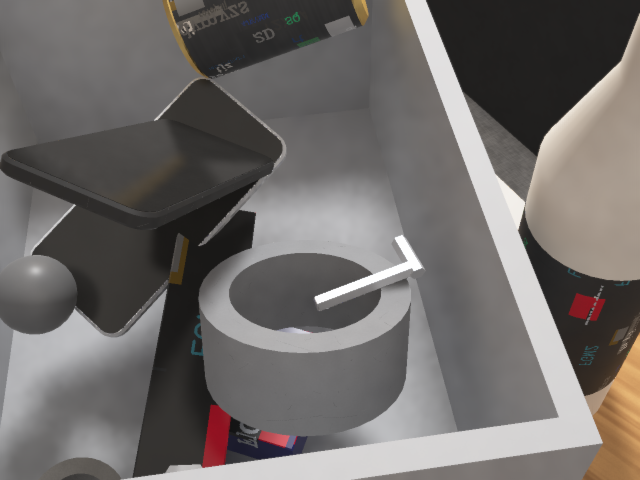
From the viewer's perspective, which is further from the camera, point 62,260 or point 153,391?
point 62,260

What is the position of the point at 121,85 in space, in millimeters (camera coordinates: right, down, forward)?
(-155, -120, 603)

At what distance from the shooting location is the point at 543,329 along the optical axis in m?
0.313

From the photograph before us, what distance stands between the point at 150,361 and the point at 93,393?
0.040m

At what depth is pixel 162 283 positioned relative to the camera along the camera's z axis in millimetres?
457

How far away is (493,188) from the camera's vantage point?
36.4 cm

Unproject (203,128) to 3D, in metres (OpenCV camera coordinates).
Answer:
(-0.071, -0.068, 0.474)

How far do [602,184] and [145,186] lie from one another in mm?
197

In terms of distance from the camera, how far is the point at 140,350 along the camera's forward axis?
507 mm

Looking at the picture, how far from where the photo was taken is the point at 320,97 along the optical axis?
25.17 inches

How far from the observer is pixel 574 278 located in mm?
360

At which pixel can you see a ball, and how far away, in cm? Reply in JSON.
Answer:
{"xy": [36, 294], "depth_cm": 41.6}

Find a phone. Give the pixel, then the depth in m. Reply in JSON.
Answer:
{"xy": [138, 171], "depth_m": 0.361}

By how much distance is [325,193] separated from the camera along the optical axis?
0.593 meters

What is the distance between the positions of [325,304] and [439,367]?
144 millimetres

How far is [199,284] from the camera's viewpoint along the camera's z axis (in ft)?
1.472

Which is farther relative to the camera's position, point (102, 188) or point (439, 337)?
point (439, 337)

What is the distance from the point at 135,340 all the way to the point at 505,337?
0.873ft

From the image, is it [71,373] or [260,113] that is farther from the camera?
[260,113]
